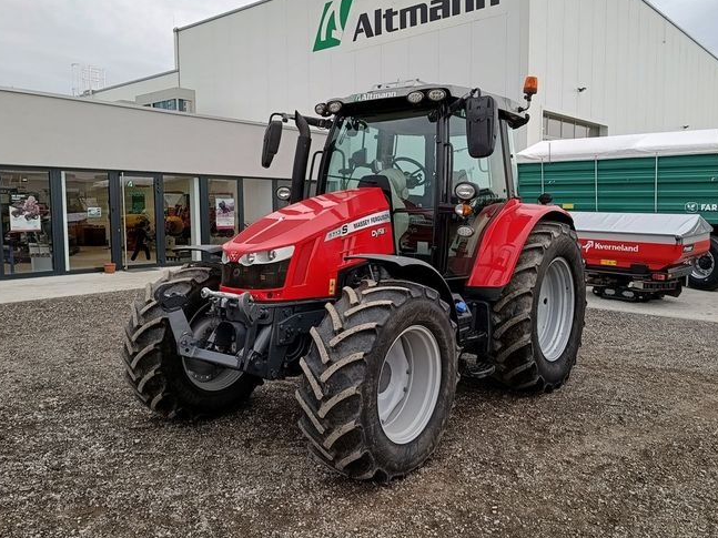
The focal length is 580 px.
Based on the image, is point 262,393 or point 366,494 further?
point 262,393

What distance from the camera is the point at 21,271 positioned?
11402 millimetres

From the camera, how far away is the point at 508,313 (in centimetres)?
388

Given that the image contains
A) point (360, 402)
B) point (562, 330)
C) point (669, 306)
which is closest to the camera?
point (360, 402)

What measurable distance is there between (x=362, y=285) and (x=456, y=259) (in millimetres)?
1047

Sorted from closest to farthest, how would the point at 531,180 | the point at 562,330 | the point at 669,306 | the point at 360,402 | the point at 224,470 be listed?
the point at 360,402 → the point at 224,470 → the point at 562,330 → the point at 669,306 → the point at 531,180

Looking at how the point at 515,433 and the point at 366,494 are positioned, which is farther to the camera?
the point at 515,433

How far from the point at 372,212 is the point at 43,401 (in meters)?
2.87

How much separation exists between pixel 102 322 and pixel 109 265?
5404mm

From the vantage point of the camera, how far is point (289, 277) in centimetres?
312

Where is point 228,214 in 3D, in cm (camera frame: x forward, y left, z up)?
(1440, 321, 134)

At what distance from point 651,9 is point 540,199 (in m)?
20.7

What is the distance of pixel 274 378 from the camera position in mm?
3132

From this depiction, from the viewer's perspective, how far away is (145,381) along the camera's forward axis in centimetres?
353

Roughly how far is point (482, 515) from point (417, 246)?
165 cm

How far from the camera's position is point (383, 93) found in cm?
375

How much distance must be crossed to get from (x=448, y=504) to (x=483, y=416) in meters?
1.18

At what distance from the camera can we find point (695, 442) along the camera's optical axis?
351 cm

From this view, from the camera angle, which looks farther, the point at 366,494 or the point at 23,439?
the point at 23,439

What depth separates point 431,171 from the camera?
3714mm

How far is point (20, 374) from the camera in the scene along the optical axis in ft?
16.8

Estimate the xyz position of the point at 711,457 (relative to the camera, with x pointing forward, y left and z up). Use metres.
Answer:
(3.29, -2.01, -1.08)

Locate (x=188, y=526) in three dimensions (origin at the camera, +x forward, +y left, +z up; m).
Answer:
(2.63, 0.75, -1.13)
